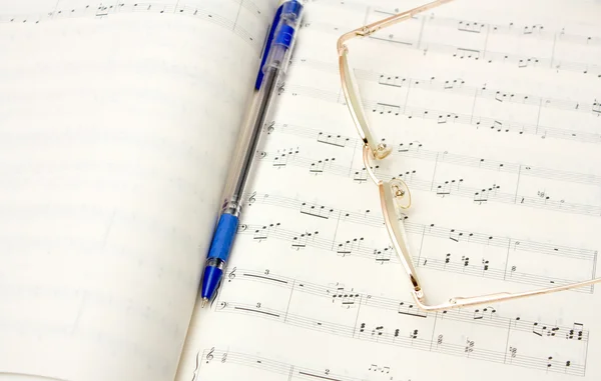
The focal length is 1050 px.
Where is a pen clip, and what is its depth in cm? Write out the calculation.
Position in the image: (267, 47)
Opposite edges: (255, 88), (281, 4)
Size in pixels = sqrt((281 - 255)^2 + (88 - 4)^2) = 88 px
Real size: about 4.1 cm
Distance from the camera = focal length * real size / size in pixels = 1050 * 4.1 / 88 = 48.9 cm
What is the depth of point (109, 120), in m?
0.45
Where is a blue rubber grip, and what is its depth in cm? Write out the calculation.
Position in the image: (223, 237)
Opposite edges: (216, 257), (230, 214)
Size in pixels = sqrt((230 - 216)^2 + (257 - 214)^2) = 45 px
Real size: about 1.9 cm
Distance from the camera = focal length * real size / size in pixels = 1050 * 1.9 / 45 = 44.3 cm
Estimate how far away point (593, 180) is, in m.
0.46
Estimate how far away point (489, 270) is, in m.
0.44
